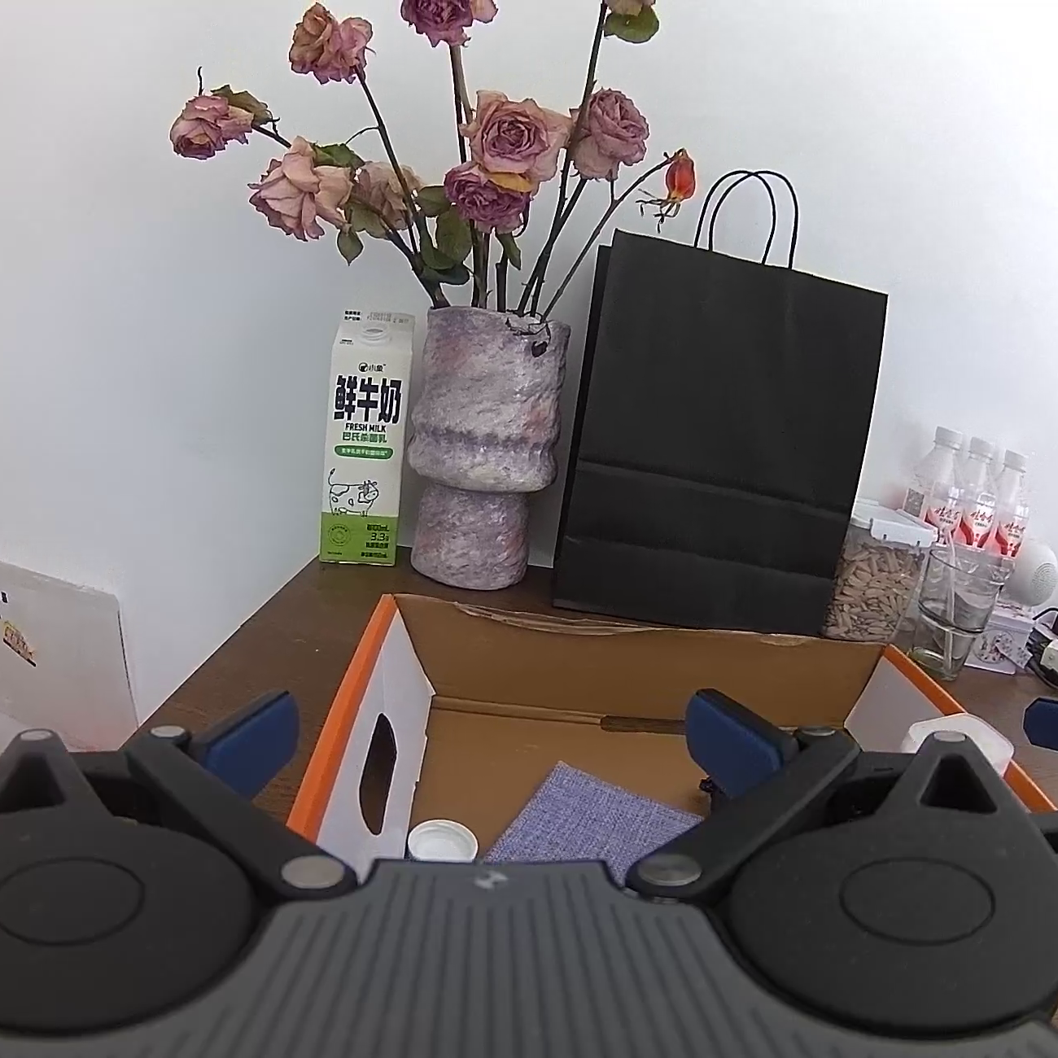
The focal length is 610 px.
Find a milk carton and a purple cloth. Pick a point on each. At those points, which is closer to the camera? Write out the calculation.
Milk carton: at (373, 343), depth ~ 50.2 cm
Purple cloth: at (577, 817), depth ~ 27.0 cm
Compare the depths: 27.0 < 50.2
Answer: purple cloth
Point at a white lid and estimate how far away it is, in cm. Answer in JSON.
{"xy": [885, 523], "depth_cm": 46.8}
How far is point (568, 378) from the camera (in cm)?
54.7
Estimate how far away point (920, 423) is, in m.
0.543
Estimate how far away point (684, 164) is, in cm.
32.9
